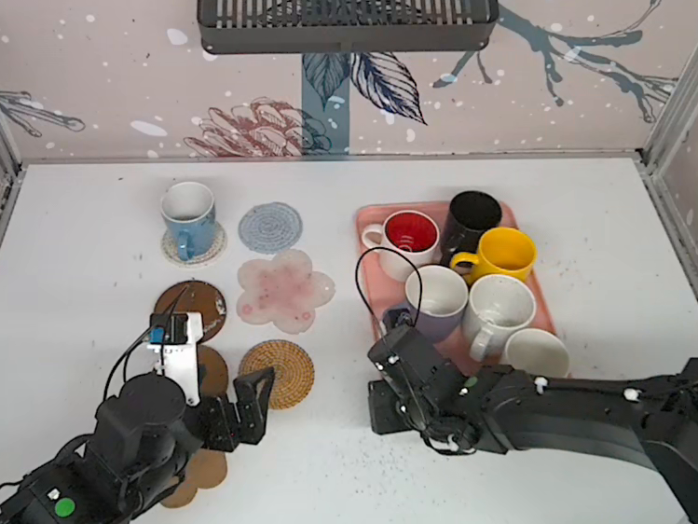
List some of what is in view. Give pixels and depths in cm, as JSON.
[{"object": "beige woven round coaster", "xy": [221, 241], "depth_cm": 111.8}, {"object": "blue woven round coaster", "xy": [271, 227], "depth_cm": 112.6}, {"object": "pink flower resin coaster", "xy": [283, 290], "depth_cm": 105.2}, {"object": "black hanging wire basket", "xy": [250, 4], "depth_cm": 108.5}, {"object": "black mug", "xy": [472, 212], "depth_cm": 102.5}, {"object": "yellow mug", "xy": [501, 250], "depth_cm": 101.9}]
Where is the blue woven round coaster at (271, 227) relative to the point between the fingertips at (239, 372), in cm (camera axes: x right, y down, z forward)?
2.3, -16.0, 35.7
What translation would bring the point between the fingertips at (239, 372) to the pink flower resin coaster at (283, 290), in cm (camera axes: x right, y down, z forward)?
4.5, -6.2, 28.3
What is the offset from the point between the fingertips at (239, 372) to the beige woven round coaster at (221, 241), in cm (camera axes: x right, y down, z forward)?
-5.9, -13.7, 34.9
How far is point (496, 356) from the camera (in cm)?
91.4
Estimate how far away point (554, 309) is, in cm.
102.6
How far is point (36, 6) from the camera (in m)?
1.035
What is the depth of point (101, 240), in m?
1.123
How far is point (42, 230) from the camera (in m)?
1.141
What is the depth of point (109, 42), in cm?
109.9
